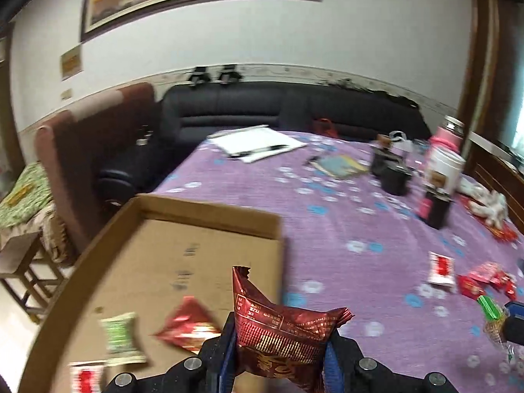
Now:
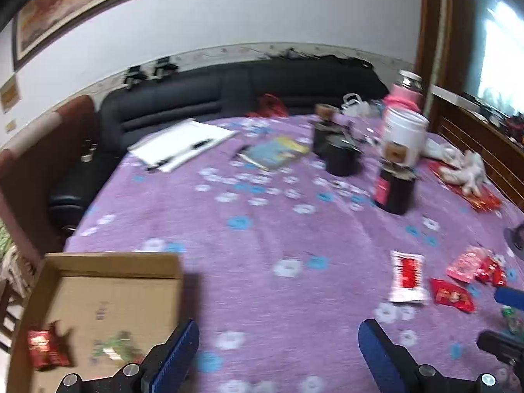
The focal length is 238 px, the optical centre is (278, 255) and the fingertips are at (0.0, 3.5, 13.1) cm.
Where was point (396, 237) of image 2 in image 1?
[433, 243]
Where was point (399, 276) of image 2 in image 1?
[436, 267]
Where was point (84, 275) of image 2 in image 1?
[171, 220]
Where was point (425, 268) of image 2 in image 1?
[454, 267]
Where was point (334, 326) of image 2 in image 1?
[390, 291]
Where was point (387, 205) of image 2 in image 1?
[428, 219]
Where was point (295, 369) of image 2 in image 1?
[362, 315]
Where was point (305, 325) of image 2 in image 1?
[369, 286]
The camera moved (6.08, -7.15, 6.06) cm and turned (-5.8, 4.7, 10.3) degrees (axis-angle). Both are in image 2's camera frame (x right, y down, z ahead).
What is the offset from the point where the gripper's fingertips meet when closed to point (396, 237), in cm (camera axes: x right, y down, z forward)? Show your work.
Match in image 1: (433, 243)
Lens distortion: too large to triangulate
Depth by eye ≈ 27.6 cm
Right of the camera ≈ 15.1 cm
Down from the camera ≈ -2.4 cm
From the fingertips = (right, down, depth) − fingertips = (15.1, -2.4, 27.6) − (0.0, 3.5, 13.1) = (15.1, -5.9, 14.5) cm
Would the fingertips close on that exact spot? no
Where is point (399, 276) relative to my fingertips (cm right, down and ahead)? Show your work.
Match in image 1: (436, 267)
Lens distortion: too large to triangulate
Depth by eye ≈ 22.8 cm
Right of the camera ≈ 12.8 cm
Down from the camera ≈ 2.2 cm
From the fingertips = (right, down, depth) − fingertips = (12.8, 2.2, 22.8) − (0.0, 3.5, 13.1) = (12.8, -1.3, 9.7) cm
Would the fingertips close on that exact spot? no
